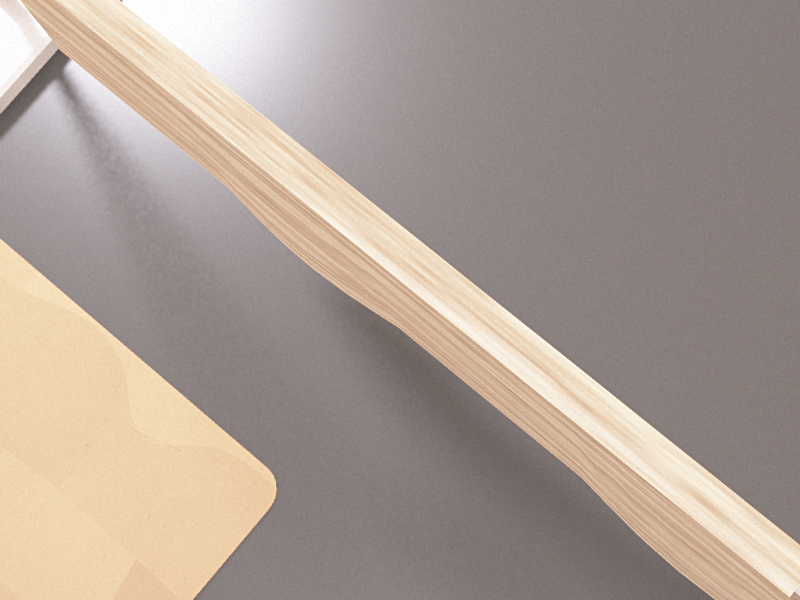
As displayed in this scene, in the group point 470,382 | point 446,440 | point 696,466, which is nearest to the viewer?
point 696,466

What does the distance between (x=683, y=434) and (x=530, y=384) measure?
9.42 inches

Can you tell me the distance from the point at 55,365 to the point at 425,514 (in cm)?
15.8

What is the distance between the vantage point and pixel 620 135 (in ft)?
2.548

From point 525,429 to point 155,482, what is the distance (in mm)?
221

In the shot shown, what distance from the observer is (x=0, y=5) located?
0.812 m

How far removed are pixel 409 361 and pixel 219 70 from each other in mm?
145

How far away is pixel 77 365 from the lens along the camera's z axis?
2.617 feet

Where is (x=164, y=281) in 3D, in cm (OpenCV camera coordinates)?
(-9.1, -0.7, 80.0)

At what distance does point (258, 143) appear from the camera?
545 mm

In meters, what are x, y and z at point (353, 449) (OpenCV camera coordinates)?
(-0.017, 0.055, 0.765)

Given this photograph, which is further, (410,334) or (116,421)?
(116,421)

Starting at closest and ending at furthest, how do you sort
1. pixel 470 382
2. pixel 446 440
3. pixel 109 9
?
pixel 109 9 < pixel 470 382 < pixel 446 440

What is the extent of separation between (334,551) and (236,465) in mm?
50

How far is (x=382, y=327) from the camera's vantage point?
77.6 centimetres

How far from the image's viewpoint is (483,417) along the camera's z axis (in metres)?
0.757

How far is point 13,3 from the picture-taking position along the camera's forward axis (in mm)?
815

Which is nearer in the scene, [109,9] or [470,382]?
[109,9]

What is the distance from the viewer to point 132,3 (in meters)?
0.838

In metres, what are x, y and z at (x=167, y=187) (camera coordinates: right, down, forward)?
(-0.091, -0.044, 0.811)

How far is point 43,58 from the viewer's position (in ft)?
2.732

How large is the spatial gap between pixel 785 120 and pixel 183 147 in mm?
241

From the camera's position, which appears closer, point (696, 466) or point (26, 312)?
point (696, 466)
